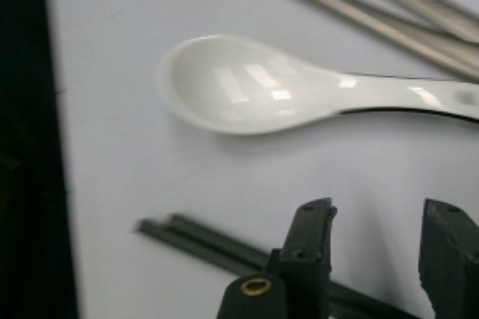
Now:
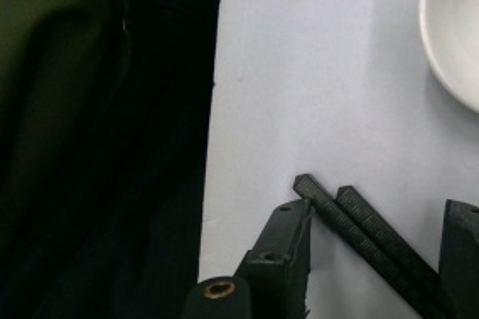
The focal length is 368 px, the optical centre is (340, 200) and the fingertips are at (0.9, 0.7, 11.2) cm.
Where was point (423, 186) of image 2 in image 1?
[236, 198]
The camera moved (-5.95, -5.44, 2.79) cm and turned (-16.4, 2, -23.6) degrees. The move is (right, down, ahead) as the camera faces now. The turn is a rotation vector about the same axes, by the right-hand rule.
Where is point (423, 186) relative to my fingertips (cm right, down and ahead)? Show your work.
Match in image 1: (236, 198)
Lens distortion: small
Without the rotation = (236, 198) rotated by (16.4, -2, 23.6) degrees = (248, 44)
Shift in x = 248 - 423 = -175 px
Pixels from centre = 248 - 340 = -92 px
Depth = (focal length * move right - pixels from centre * move ahead) / shift = (368 * (-5.95) - (-92) * 2.79) / (-175) = (-2189.6 - (-256.68)) / (-175) = -1932.92 / (-175) = 11.0 cm
Right of the camera = (x - centre x) * depth / focal length = (423 - 340) * 11.0 / 368 = 2.5 cm
Down from the camera = (y - centre y) * depth / focal length = (186 - 200) * 11.0 / 368 = -0.4 cm
From the fingertips = (right, down, depth) - fingertips = (2.5, -0.4, 11.0) - (0.9, 0.7, 11.2) = (1.6, -1.1, -0.2) cm
Is that point where the fingertips would close? maybe
